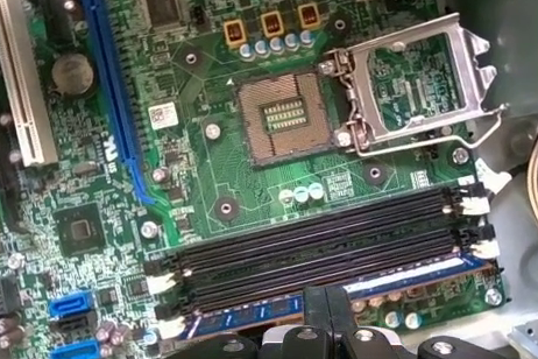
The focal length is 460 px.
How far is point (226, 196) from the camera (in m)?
0.227
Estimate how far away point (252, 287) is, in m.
0.221
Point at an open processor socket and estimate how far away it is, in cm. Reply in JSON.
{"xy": [287, 114], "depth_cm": 22.7}
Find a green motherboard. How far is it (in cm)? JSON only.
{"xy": [200, 180], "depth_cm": 22.7}
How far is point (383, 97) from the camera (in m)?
0.228
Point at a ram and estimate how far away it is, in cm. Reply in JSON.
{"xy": [415, 284], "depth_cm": 18.6}
